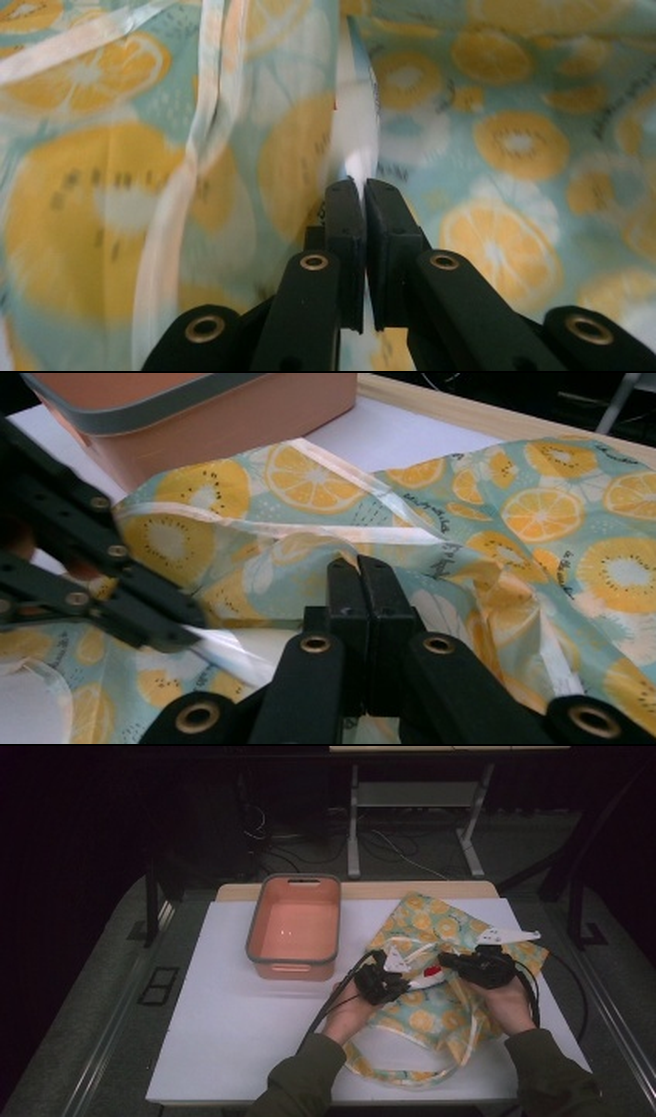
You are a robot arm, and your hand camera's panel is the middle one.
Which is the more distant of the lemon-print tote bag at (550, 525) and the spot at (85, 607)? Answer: the lemon-print tote bag at (550, 525)
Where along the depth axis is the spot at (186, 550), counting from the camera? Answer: about 6.7 in
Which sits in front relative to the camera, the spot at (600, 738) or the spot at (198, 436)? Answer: the spot at (600, 738)
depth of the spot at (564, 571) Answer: about 8.7 in
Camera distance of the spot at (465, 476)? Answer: about 10.9 in
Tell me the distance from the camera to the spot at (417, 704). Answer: about 2.6 in
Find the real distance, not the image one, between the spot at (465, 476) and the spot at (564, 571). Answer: about 3.8 in
